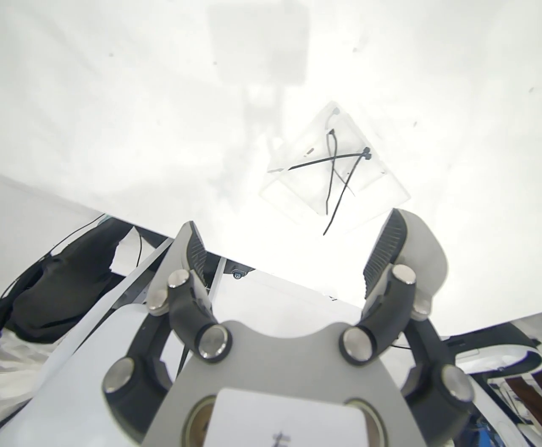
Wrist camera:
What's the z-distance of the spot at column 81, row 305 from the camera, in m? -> The camera is 0.615 m from the spot at column 81, row 305.
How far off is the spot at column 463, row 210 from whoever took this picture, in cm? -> It's 20.9 cm away.
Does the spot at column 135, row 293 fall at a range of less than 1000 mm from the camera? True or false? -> true
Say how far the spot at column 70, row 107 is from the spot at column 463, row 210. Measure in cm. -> 40.0 cm
